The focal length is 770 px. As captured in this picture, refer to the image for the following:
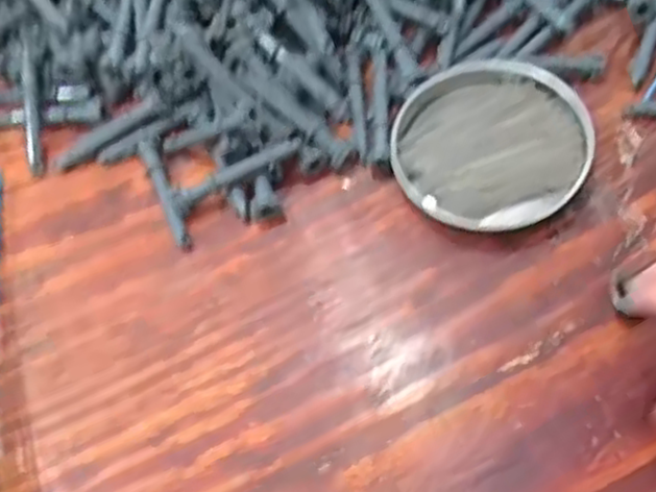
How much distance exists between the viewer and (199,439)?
18.76 inches

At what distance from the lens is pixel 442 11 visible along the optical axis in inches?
22.69

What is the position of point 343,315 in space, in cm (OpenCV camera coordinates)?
(1.1, 4.4, 49.4)

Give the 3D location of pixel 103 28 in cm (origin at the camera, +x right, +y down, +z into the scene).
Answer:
(-16.9, -16.6, 62.4)

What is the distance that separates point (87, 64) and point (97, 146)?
6.4cm

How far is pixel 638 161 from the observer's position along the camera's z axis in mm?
512

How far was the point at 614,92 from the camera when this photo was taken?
0.542m

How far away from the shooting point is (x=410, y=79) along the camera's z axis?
1.831 ft

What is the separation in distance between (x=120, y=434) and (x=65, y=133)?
0.796 ft

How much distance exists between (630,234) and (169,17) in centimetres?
36.5

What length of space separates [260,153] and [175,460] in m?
0.210

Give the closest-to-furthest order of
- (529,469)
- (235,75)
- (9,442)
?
(529,469) < (9,442) < (235,75)

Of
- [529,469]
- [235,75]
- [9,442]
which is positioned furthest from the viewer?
[235,75]

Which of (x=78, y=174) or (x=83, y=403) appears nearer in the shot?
(x=83, y=403)

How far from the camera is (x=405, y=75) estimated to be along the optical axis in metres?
0.565

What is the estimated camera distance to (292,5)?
1.897 ft

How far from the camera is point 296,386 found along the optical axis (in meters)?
0.479

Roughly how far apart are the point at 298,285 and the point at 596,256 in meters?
0.192

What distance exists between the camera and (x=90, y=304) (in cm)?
53.5

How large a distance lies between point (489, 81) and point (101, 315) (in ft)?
1.029

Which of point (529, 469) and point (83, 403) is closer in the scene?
point (529, 469)

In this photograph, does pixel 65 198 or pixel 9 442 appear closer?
pixel 9 442

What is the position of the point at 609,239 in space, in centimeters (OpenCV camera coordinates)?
(18.2, -0.5, 48.3)
